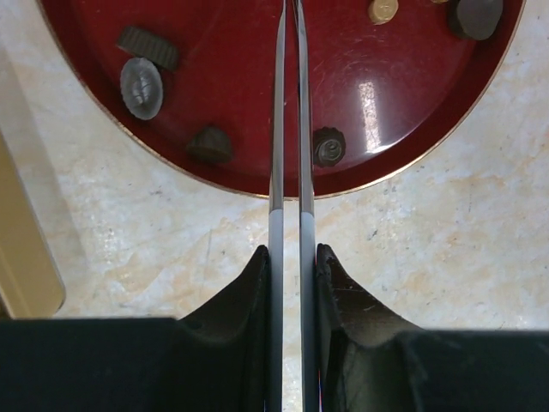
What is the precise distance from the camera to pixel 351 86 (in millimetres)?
261

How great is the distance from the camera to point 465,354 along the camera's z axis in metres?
0.031

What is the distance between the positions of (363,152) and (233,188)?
10.1 cm

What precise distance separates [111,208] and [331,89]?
0.178 metres

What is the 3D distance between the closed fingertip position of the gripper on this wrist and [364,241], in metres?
0.166

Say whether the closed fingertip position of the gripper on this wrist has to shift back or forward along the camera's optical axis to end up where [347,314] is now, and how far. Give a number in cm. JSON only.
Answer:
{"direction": "back", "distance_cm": 7.0}

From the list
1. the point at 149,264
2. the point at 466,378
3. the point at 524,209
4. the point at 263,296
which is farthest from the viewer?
the point at 524,209

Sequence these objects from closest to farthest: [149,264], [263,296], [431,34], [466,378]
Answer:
[466,378] < [263,296] < [431,34] < [149,264]

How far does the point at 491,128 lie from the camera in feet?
0.932

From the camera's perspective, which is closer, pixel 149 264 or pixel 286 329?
pixel 149 264

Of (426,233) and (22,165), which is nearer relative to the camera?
(22,165)

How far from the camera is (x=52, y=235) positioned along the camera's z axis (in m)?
0.273

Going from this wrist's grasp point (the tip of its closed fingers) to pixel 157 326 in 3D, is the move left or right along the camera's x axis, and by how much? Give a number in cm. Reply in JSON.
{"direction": "left", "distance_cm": 1.9}

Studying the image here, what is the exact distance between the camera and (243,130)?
26.2cm

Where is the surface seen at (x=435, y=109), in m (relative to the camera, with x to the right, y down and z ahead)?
(0.120, -0.072, 0.268)

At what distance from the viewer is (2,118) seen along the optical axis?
24.8 centimetres

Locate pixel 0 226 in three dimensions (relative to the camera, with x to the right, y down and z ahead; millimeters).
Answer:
(-163, 12, 229)

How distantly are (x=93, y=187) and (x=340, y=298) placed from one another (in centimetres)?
23.0

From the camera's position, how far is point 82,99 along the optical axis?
249 mm

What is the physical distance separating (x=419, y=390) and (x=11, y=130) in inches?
11.57

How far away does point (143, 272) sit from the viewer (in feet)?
0.945

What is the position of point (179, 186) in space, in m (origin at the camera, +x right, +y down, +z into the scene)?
(-0.068, -0.014, 0.272)

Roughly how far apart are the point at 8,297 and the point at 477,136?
0.340m

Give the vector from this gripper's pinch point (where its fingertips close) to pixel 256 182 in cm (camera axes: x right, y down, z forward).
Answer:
(-2.0, -3.6, 11.4)

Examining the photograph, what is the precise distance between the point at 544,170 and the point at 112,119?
1.098 feet

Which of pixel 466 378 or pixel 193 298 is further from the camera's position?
pixel 193 298

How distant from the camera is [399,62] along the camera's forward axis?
259mm
